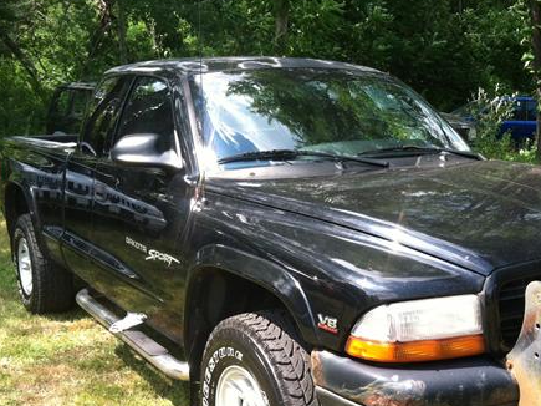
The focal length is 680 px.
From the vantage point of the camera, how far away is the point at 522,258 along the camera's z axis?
2.14 meters

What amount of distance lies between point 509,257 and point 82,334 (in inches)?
145

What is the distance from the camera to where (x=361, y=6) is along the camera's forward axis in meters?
12.0

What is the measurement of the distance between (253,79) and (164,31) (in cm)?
1135

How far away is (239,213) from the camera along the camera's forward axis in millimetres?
2763

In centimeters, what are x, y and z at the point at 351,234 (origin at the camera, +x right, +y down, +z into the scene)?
(28, 11, 236)

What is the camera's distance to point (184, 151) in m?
3.26

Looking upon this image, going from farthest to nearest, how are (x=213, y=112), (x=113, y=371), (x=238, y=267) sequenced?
(x=113, y=371)
(x=213, y=112)
(x=238, y=267)

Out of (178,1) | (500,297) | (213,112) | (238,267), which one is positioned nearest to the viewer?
(500,297)

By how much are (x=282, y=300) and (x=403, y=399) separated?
1.89ft

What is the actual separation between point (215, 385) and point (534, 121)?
1249cm

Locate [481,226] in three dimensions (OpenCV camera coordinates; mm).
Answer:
(739, 80, 2342)

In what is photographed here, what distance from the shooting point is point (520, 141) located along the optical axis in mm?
11605

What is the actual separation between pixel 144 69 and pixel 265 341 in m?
2.17

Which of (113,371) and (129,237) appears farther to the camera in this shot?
(113,371)

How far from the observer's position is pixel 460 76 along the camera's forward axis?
562 inches

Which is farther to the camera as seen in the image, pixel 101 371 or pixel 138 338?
pixel 101 371

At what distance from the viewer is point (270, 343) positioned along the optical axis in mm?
2458

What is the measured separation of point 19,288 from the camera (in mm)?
5825

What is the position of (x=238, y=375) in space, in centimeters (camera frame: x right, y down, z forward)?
(-13, 69, 269)

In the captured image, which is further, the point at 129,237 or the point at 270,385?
the point at 129,237

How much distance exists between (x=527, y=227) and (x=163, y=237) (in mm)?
1644

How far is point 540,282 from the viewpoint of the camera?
6.72 ft
